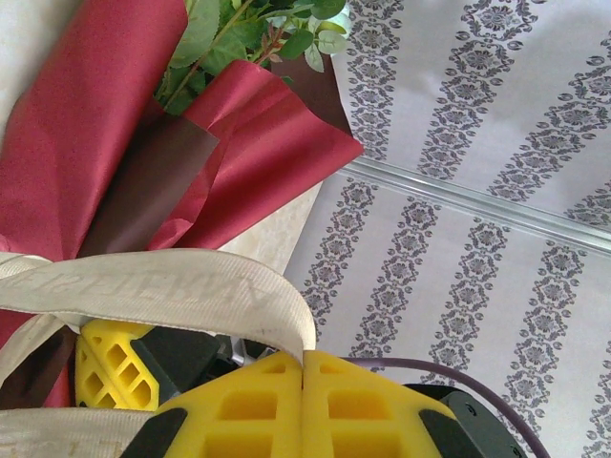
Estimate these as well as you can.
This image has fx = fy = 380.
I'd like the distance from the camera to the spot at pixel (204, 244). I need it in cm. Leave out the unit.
24.8
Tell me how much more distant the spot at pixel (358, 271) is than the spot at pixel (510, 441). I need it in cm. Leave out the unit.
57.7
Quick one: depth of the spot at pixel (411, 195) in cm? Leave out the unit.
77.5
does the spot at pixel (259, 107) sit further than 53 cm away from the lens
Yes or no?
no
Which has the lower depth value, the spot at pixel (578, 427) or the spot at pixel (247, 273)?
spot at pixel (247, 273)
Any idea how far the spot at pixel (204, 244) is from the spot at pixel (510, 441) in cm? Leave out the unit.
20.0
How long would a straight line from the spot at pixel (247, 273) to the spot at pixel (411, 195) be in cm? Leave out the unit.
72.5
